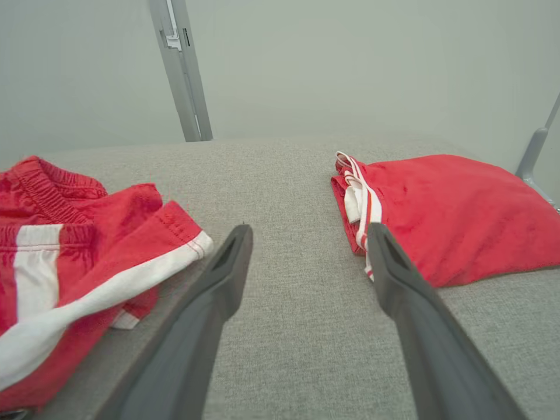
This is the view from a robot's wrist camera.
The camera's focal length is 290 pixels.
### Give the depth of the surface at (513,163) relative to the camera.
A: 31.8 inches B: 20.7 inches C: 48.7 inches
A

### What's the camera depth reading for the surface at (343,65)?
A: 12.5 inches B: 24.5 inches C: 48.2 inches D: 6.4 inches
B

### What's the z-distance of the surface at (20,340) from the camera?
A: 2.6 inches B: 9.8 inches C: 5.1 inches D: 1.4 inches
C

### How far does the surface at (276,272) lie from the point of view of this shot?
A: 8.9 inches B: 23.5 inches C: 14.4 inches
A

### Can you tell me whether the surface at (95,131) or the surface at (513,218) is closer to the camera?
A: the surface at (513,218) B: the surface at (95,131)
A

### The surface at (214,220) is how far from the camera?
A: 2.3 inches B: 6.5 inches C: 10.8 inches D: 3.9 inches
C

